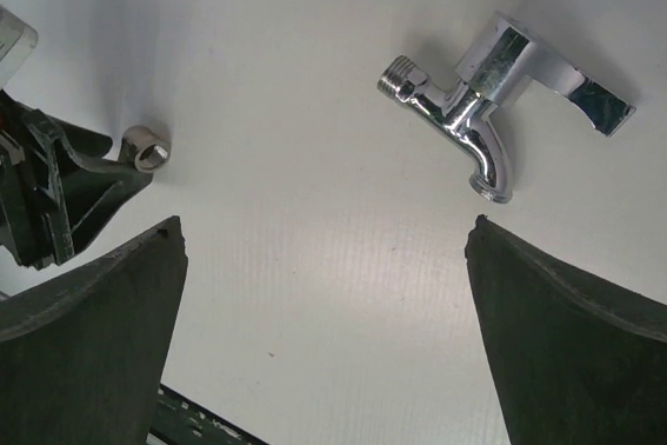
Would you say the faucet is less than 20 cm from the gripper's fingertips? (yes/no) yes
